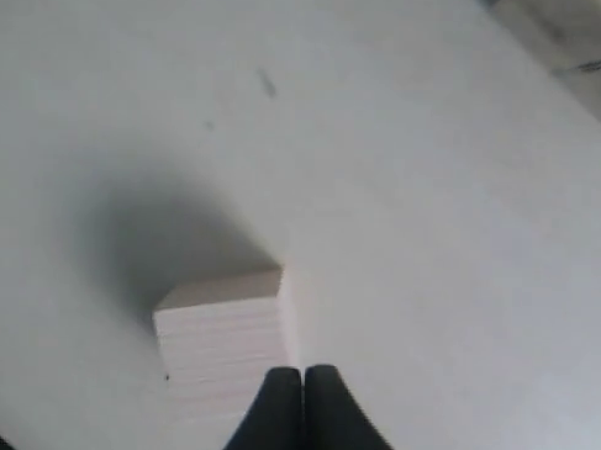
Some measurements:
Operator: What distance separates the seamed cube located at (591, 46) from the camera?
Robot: 8.3 inches.
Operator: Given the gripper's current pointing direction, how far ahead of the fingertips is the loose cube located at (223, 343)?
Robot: 4.2 inches.
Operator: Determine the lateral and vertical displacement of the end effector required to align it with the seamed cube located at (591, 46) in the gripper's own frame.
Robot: 4.0 inches right, 2.5 inches up.
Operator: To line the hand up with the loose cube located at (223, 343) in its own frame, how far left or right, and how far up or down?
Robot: 1.1 inches left, 1.8 inches down.
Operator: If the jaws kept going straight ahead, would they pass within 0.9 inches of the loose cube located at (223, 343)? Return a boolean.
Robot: False
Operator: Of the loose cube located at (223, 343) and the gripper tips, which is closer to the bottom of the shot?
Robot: The gripper tips.
